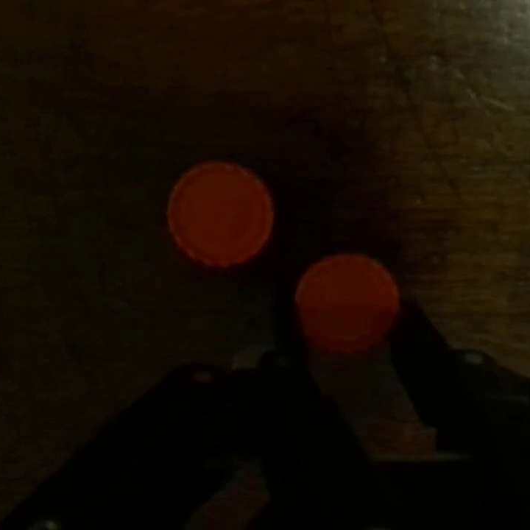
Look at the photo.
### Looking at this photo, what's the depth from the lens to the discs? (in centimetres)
15.1 cm

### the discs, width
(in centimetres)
2.9 cm

